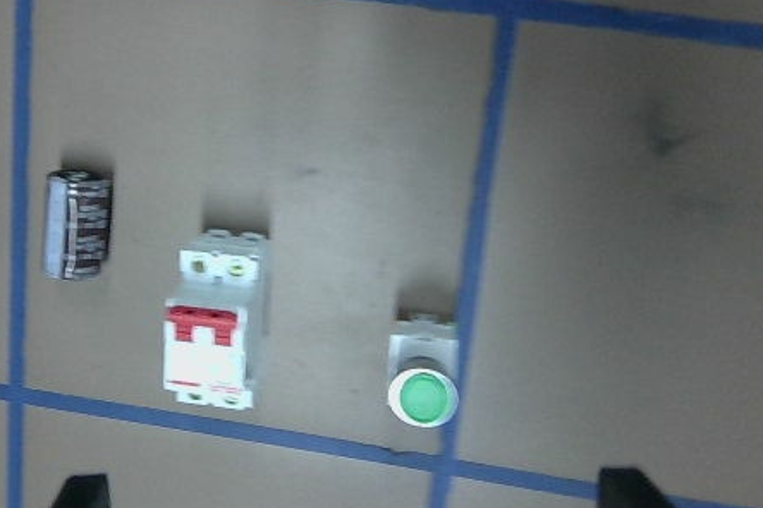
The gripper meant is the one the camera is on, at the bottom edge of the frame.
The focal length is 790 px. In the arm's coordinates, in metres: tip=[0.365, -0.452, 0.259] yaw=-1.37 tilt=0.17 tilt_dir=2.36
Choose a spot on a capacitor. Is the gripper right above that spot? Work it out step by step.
Capacitor: pixel (79, 196)
Where the gripper would land: (381, 214)
Error right in the image ≈ -0.156 m
Error up in the image ≈ 0.009 m
Image right, in the arm's axes = (cos(yaw), sin(yaw)) = (cos(-1.37), sin(-1.37)) = (0.199, -0.980)
Image up, in the arm's axes = (-sin(yaw), cos(yaw)) = (0.980, 0.199)
Move = error right × image right + error up × image up = -0.156 × (0.199, -0.980) + 0.009 × (0.980, 0.199) = (-0.022, 0.155) m
Goal = tip + move = (0.365, -0.452) + (-0.022, 0.155) = (0.343, -0.297) m
Length of the move = √((-0.022)² + 0.155²) = 0.157 m
Lined up (within 0.02 m)? 0.157 ≥ 0.02, so no
